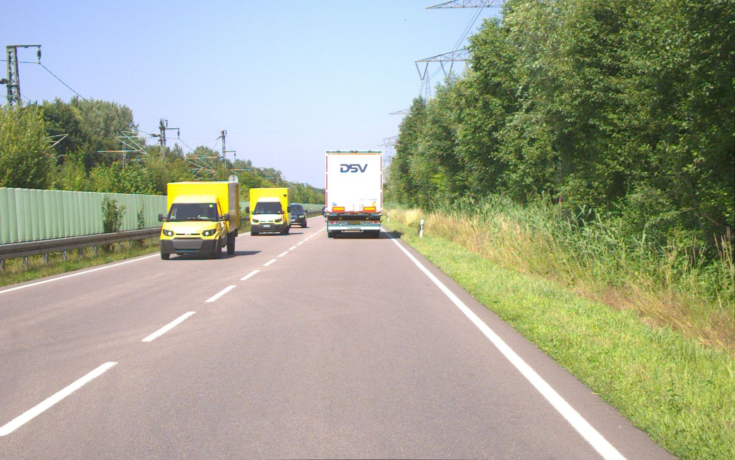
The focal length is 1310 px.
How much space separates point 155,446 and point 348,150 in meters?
50.0

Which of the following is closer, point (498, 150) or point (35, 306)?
point (35, 306)

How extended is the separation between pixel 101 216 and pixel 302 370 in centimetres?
2622

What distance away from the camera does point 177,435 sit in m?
8.69

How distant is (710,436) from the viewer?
27.2 feet

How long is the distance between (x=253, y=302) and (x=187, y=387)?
938 centimetres

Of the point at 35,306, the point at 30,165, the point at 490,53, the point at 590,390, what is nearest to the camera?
the point at 590,390

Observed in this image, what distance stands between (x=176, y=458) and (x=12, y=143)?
3259 cm

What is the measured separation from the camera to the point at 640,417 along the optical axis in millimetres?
9279

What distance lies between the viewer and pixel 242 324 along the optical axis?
54.9 ft

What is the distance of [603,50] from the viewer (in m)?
31.1

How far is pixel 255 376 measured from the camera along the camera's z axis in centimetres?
1159

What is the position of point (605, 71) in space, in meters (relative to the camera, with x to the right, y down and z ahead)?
(5.53, -3.51, 30.16)

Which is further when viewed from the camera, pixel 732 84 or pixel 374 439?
pixel 732 84

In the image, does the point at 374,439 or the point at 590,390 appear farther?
the point at 590,390

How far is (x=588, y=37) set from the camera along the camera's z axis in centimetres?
3135

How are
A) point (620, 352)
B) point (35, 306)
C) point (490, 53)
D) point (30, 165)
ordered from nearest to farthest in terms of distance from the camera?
point (620, 352), point (35, 306), point (30, 165), point (490, 53)

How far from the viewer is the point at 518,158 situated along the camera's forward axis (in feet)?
157

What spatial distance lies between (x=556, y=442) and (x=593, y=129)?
25981 mm

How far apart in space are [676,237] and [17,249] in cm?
1354

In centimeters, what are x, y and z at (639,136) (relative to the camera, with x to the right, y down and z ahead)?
(627, -201, 3000)

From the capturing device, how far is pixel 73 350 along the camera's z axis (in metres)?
13.7

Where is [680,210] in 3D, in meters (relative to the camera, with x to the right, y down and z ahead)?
(6.18, -0.29, 25.75)
